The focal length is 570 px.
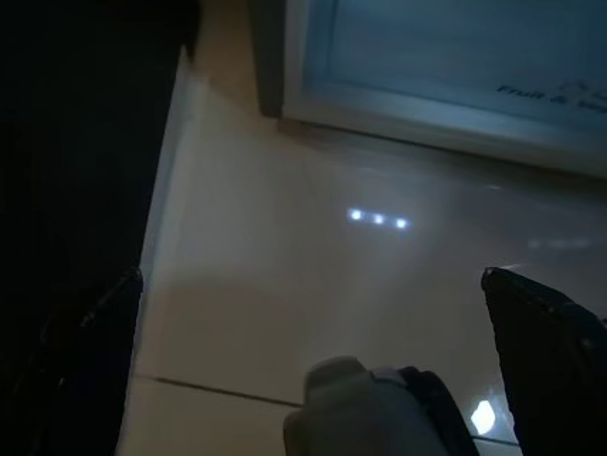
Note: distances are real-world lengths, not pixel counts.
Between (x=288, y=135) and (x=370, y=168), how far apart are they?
8.6 centimetres

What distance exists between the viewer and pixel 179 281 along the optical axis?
0.541 meters

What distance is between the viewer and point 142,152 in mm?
543

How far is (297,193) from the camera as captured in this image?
1.817ft

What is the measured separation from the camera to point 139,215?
53.5 cm

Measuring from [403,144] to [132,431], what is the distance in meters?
0.375

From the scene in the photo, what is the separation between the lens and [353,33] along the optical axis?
0.399 meters

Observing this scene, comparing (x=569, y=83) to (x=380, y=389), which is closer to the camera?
(x=380, y=389)

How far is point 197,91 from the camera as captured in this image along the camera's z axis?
0.563m

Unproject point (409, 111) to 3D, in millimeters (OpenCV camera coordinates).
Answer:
(88, -97, 483)

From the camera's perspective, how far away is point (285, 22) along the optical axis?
364mm

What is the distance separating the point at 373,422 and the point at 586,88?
1.062ft

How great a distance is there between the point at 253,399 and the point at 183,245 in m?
0.161

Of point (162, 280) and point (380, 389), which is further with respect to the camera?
point (162, 280)

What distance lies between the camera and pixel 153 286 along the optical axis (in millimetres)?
539

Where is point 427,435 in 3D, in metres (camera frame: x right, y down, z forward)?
(0.042, 0.071, 0.194)

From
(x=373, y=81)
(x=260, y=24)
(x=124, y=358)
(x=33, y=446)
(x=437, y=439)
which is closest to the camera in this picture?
(x=33, y=446)

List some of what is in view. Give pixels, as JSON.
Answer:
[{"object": "floor", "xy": [292, 250]}]
